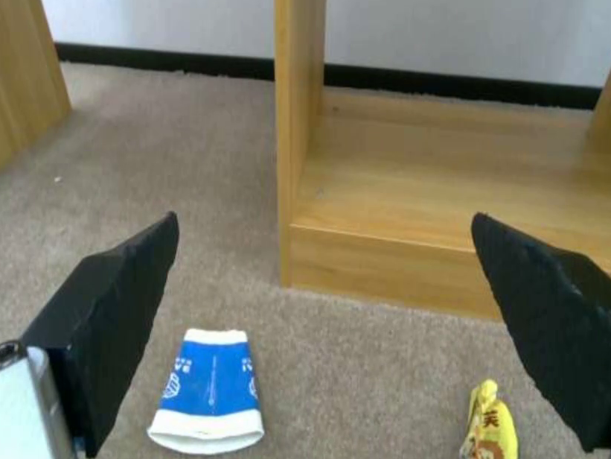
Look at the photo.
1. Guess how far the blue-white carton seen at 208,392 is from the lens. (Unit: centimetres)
41.8 centimetres.
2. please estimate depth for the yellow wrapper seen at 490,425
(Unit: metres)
0.402 metres.
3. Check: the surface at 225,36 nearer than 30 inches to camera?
No.
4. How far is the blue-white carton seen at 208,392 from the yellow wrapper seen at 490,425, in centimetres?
32.2 centimetres.
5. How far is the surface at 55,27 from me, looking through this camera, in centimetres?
111.7 centimetres.
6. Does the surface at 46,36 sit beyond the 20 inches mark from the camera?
Yes.
